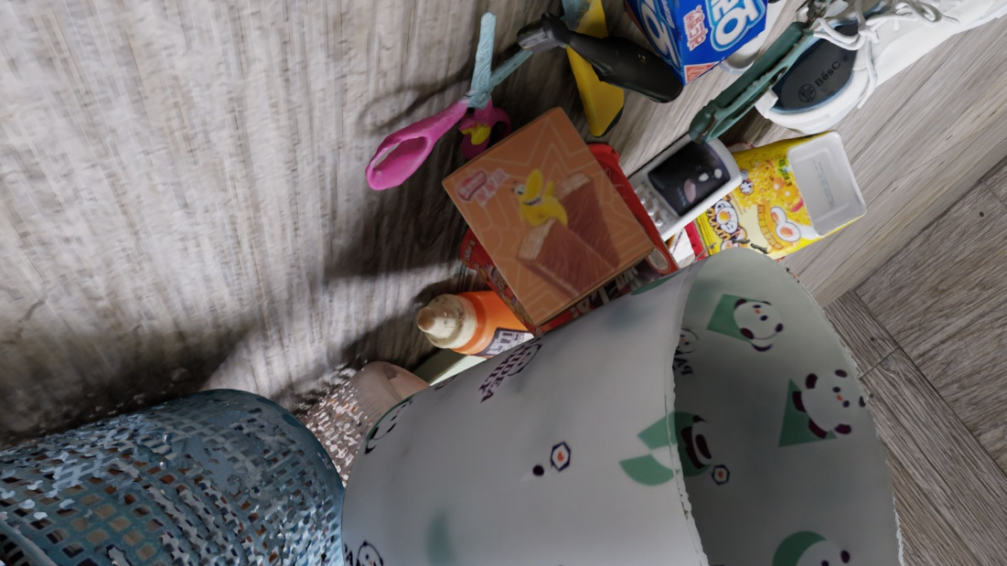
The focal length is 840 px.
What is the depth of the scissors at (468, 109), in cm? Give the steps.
Edges: (530, 23), (401, 184)
True span across the view ≈ 10.2 cm
Span in pixels = √((530 − 401)² + (184 − 23)²) = 206 px
Depth = focal length × true span / span in pixels = 840 × 10.2 / 206 = 41.6 cm
